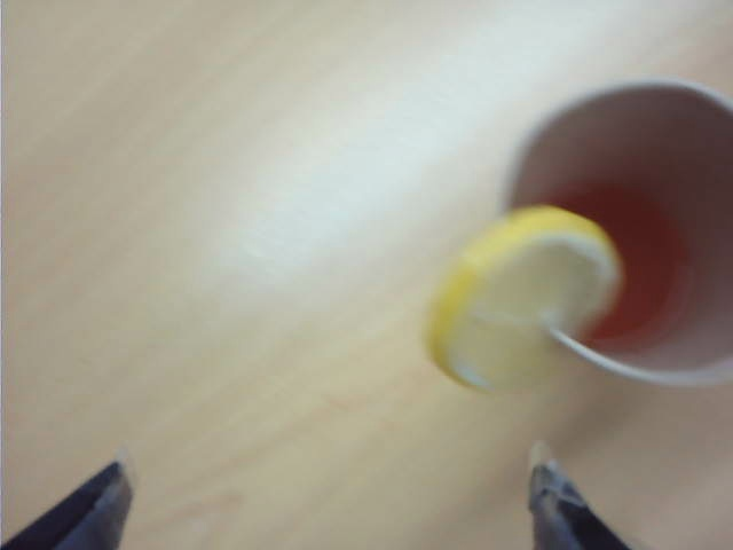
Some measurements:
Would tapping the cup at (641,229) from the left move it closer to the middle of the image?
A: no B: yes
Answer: A
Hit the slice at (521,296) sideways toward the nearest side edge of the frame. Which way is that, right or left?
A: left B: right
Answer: B
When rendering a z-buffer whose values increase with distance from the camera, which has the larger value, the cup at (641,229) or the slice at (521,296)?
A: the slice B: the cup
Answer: B
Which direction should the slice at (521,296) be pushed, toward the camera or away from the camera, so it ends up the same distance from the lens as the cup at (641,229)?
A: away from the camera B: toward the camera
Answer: A
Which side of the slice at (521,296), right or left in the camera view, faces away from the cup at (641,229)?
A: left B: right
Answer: A
